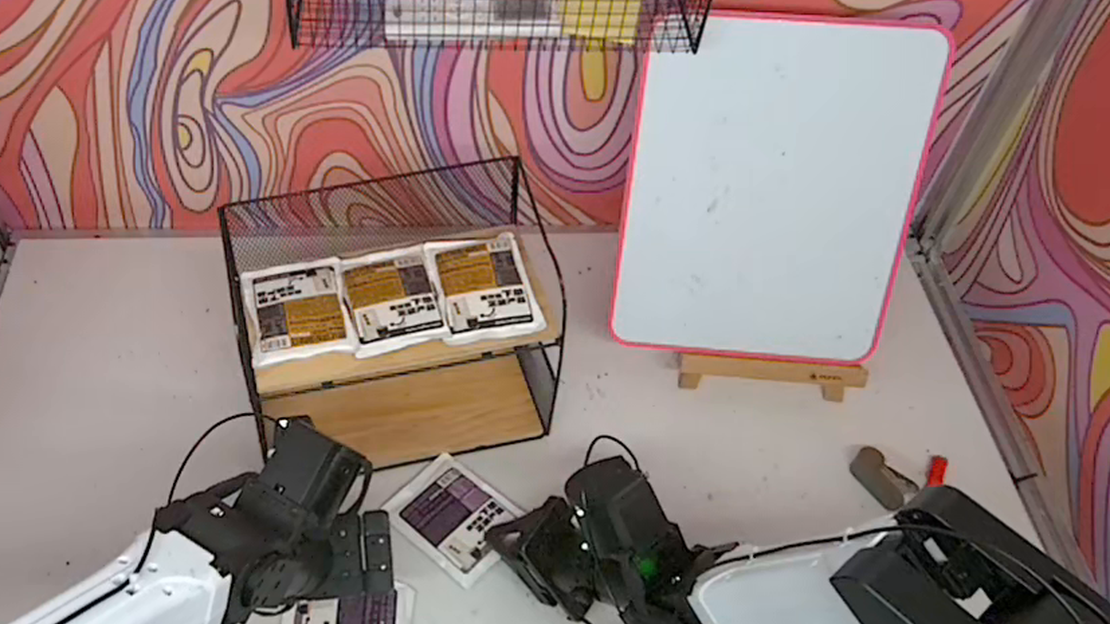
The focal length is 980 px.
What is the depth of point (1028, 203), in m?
1.086
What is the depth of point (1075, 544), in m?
1.010
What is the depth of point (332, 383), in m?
0.890
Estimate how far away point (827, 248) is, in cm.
101.0
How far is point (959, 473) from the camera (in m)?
1.009
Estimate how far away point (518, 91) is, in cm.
111.8
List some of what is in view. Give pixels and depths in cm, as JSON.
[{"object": "pink-framed whiteboard", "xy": [772, 205], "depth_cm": 96.9}, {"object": "clear tube in back basket", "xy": [426, 16], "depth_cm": 83.1}, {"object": "small wooden easel", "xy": [831, 379], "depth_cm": 103.0}]
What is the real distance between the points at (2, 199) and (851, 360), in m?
1.006
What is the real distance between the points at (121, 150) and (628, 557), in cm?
76.7
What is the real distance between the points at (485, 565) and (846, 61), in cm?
58.5
